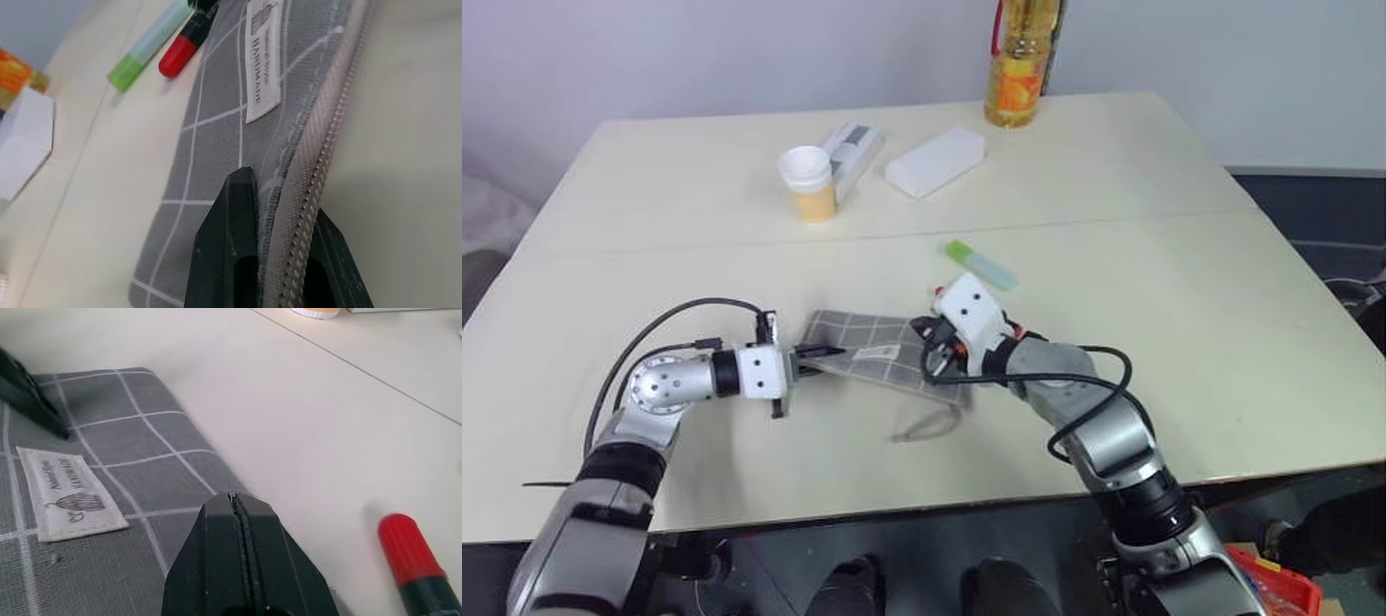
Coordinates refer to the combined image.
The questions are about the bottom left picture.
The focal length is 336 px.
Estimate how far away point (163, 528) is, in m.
0.118
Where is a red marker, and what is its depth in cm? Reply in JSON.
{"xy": [421, 584], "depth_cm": 13.7}
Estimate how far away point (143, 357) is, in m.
0.235
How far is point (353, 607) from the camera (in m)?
0.138
